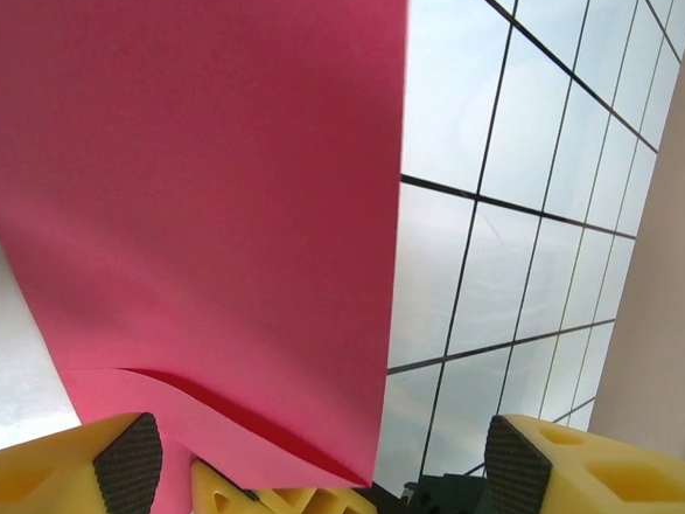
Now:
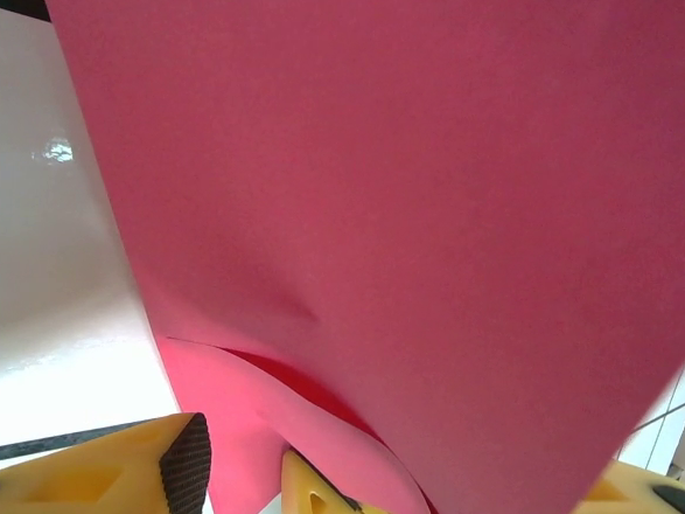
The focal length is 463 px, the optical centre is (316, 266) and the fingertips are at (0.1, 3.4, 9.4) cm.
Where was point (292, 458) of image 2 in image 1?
[198, 467]
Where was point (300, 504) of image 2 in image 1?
[206, 504]
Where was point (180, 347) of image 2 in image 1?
[83, 376]
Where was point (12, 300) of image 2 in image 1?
out of view
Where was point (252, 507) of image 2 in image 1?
out of view
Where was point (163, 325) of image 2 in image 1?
[65, 358]
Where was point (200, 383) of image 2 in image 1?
[106, 409]
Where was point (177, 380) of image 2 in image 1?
[84, 410]
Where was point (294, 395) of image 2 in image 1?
[193, 404]
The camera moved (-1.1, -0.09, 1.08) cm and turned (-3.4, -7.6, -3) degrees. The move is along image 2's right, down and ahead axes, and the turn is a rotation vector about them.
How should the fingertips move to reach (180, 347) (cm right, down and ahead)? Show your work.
In image 1: (83, 376)
Lens distortion: small
With the camera's turn undone = (83, 376) rotated by (3.4, 7.6, 3) degrees = (153, 332)
Shift in x = 153 - 180 = -27 px
Pixels from centre = 153 - 316 = -163 px
Depth = (focal length * move right - pixels from centre * move ahead) / shift = (463 * (-1.1) - (-163) * 1.08) / (-27) = (-509.3 - (-176.04)) / (-27) = -333.26 / (-27) = 12.3 cm
Right of the camera = (x - centre x) * depth / focal length = (180 - 316) * 12.3 / 463 = -3.6 cm
Down from the camera = (y - centre y) * depth / focal length = (347 - 266) * 12.3 / 463 = 2.2 cm
From the fingertips = (right, down, depth) - fingertips = (-3.6, 2.2, 12.3) - (0.1, 3.4, 9.4) = (-3.7, -1.2, 2.9) cm
Between the fingers? no
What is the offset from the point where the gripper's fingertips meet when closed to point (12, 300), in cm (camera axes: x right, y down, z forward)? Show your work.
In image 1: out of view, so can't triangulate
Estimated depth ≈ 10.3 cm
Right of the camera = (x - centre x) * depth / focal length = (12 - 316) * 10.3 / 463 = -6.8 cm
Down from the camera = (y - centre y) * depth / focal length = (300 - 266) * 10.3 / 463 = 0.8 cm
From the fingertips = (right, down, depth) - fingertips = (-6.8, 0.8, 10.3) - (0.1, 3.4, 9.4) = (-6.9, -2.6, 0.9) cm
Between the fingers? no
